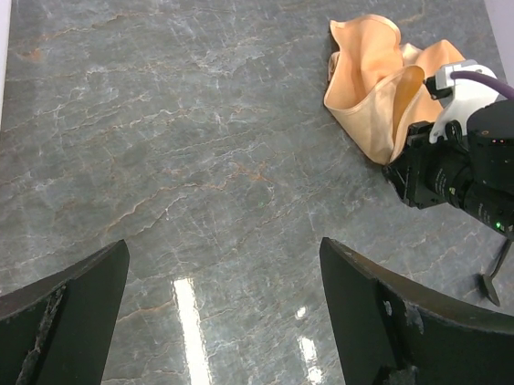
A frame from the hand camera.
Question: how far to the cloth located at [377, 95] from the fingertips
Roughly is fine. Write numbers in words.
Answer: Forty-one centimetres

